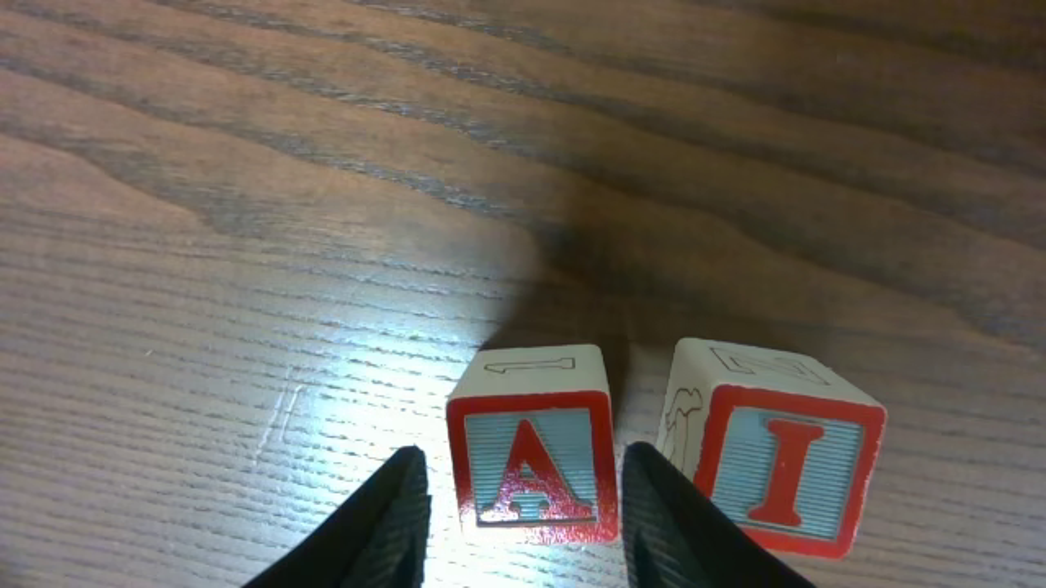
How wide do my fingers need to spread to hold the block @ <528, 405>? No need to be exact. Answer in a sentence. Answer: The block @ <528, 405> is approximately 0.03 m in width.
